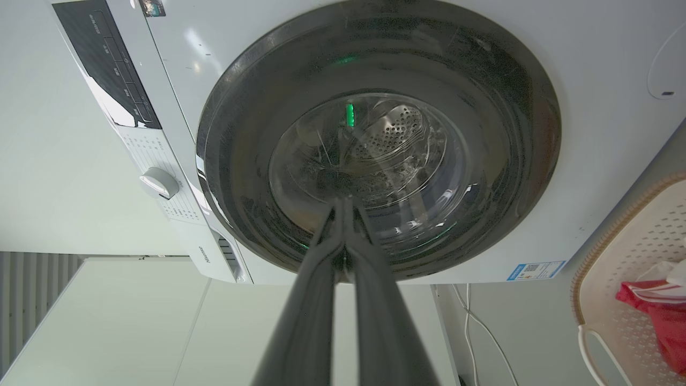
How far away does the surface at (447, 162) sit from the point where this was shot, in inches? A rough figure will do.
16 in

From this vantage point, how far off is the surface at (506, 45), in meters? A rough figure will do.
0.27 m

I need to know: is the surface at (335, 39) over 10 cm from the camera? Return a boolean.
True

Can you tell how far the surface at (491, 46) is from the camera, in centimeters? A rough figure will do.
25 cm

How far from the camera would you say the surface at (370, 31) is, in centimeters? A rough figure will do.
25 cm

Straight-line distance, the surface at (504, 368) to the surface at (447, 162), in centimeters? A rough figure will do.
88 cm

